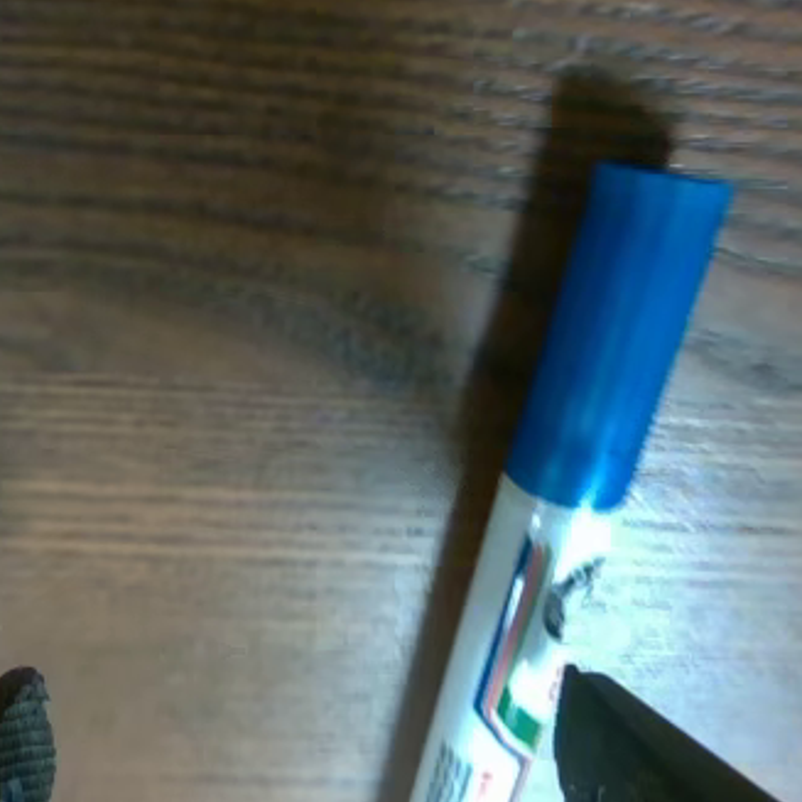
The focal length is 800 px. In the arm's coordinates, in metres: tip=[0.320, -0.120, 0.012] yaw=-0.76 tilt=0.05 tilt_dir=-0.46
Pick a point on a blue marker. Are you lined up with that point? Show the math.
Blue marker: pixel (656, 212)
Spot straight below the gripper: (302, 590)
Gap right in the picture ≈ 0.037 m
Gap up in the picture ≈ 0.056 m
Picture right, in the arm's axes = (cos(yaw), sin(yaw)) = (cos(-0.76), sin(-0.76)) = (0.725, -0.689)
Picture up, in the arm's axes = (-sin(yaw), cos(yaw)) = (0.689, 0.725)
Move = gap right · picture right + gap up · picture up = 0.037 · (0.725, -0.689) + 0.056 · (0.689, 0.725) = (0.065, 0.015) m
New position = tip + move = (0.320, -0.120) + (0.065, 0.015) = (0.385, -0.105) m
Distance to move = √(0.065² + 0.015²) = 0.067 m
Lined up (within 0.02 m)? 0.067 ≥ 0.02, so no
